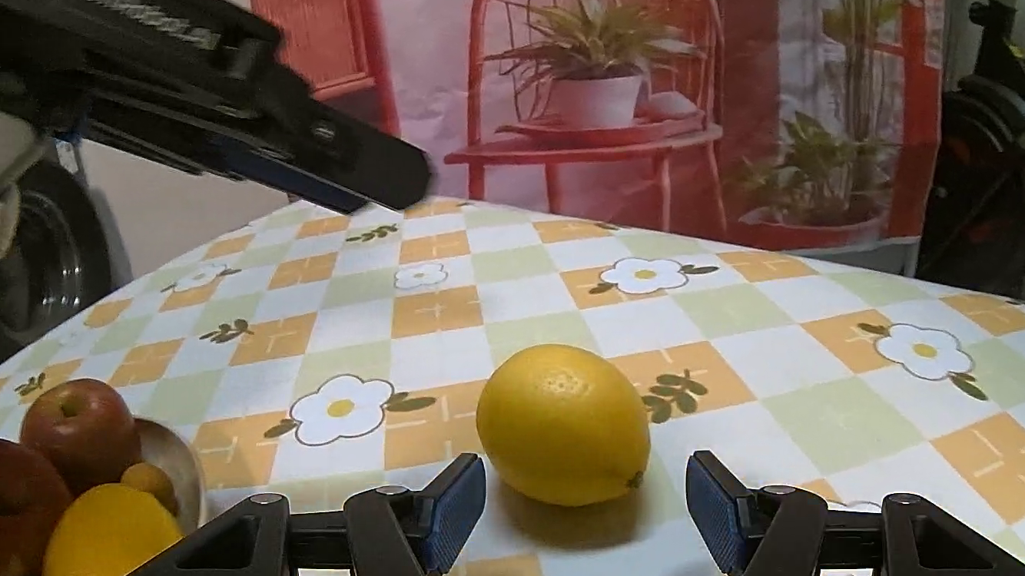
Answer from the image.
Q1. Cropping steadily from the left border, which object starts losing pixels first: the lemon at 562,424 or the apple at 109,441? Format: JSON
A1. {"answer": "the apple"}

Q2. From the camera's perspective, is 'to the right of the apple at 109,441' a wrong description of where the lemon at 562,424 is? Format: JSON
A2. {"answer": "no"}

